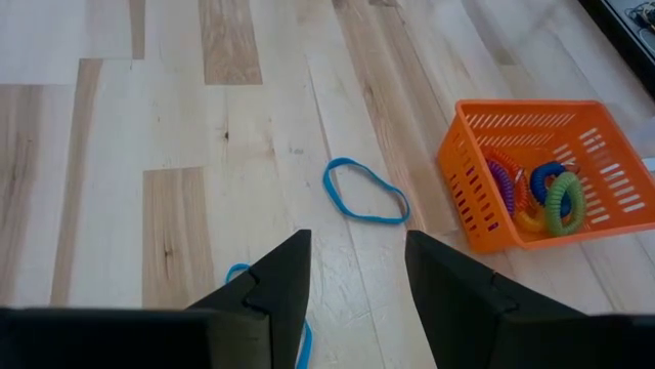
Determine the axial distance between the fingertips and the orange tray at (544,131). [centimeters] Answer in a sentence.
Depth-wise, along the approach, the orange tray at (544,131) lies in front of the fingers by 20.0 centimeters.
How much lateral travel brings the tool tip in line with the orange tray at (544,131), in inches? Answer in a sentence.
The side-to-side move that centers the gripper on the orange tray at (544,131) is 7.2 inches to the right.
